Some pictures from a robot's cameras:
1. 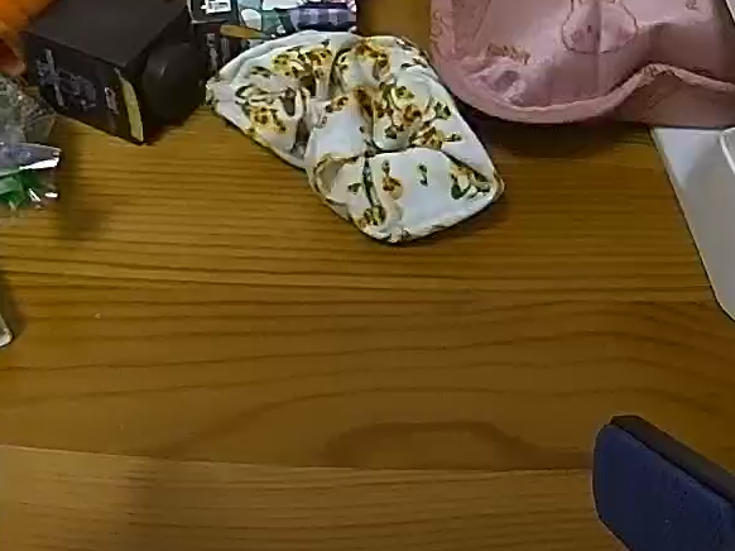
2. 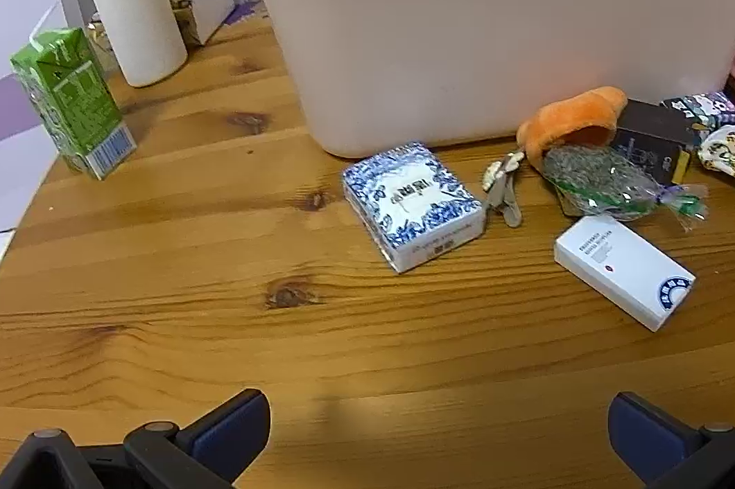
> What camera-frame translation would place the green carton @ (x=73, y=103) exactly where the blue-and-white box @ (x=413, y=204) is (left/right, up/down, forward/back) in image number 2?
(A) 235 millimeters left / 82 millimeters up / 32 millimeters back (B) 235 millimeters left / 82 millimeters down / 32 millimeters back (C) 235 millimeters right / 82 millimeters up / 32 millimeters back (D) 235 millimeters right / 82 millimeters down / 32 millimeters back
D
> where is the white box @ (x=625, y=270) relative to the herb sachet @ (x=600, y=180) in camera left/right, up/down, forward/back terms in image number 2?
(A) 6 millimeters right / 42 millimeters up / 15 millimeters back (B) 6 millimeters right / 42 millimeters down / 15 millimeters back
B
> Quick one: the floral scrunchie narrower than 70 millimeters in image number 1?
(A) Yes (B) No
A
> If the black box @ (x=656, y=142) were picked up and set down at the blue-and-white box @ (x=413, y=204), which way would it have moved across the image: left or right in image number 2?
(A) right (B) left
B
